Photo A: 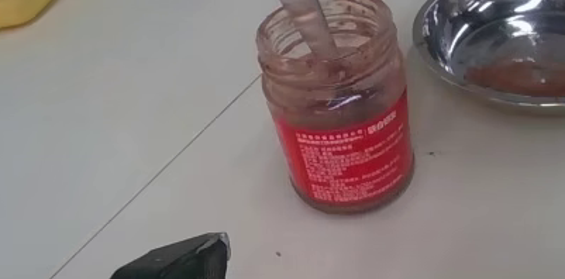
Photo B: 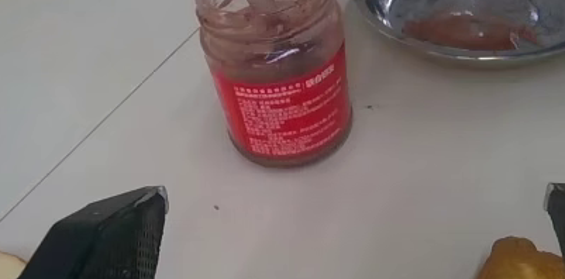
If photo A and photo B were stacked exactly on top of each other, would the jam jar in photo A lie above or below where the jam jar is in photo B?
Below

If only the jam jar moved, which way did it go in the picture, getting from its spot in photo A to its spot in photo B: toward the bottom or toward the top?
Toward the top

